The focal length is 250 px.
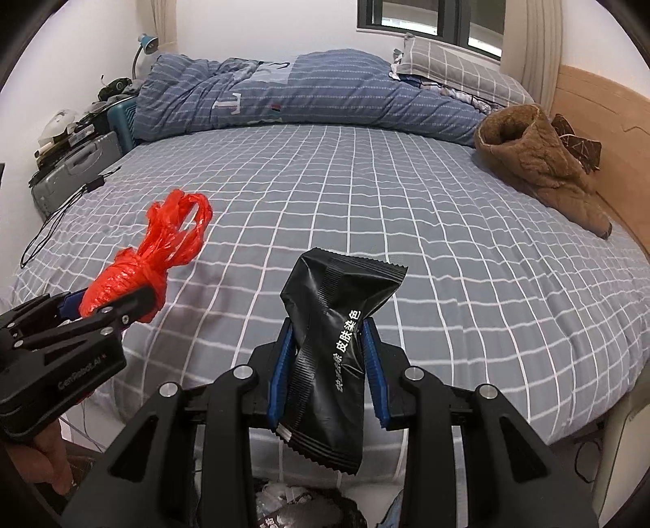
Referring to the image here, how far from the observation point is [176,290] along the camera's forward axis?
258 mm

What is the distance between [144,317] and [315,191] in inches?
13.70

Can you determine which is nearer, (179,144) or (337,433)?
(337,433)

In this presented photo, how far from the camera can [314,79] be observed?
2.292 feet

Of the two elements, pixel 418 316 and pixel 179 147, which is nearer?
pixel 418 316

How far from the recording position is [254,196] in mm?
411

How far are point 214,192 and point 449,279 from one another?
16.62 inches

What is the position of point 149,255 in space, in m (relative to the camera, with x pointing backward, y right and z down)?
(-0.142, -0.127, -0.007)

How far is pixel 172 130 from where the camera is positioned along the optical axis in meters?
0.78

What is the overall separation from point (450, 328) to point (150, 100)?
1179 millimetres

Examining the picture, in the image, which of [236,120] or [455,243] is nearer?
[455,243]

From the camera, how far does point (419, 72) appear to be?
0.70m

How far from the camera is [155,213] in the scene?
156mm

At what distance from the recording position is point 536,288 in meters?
0.27

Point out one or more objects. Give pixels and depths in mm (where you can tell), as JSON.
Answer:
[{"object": "crumpled black foil wrapper", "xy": [333, 349], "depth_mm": 110}, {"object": "grey checked bed sheet", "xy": [406, 227], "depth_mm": 349}, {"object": "brown fleece garment", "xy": [536, 162]}, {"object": "blue striped duvet", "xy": [305, 94], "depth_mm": 719}]

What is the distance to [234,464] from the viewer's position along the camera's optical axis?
0.129 feet

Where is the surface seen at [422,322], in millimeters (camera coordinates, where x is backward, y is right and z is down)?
(-233, 91, 57)

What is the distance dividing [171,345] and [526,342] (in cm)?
38.1
